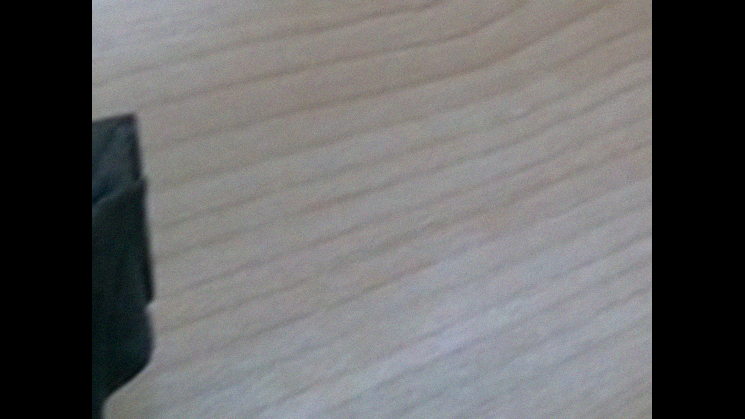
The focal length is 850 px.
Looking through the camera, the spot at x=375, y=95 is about 156 mm away.
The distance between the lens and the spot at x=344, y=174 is 144 mm.
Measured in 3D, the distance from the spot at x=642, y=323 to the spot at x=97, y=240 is 92 mm.
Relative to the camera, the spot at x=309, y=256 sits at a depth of 133 mm.
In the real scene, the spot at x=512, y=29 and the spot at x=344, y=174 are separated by 56 mm, point to point.
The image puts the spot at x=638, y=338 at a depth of 137 mm.
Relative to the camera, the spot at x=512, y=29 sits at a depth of 175 mm.
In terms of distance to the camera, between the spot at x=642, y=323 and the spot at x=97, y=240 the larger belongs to the spot at x=642, y=323.
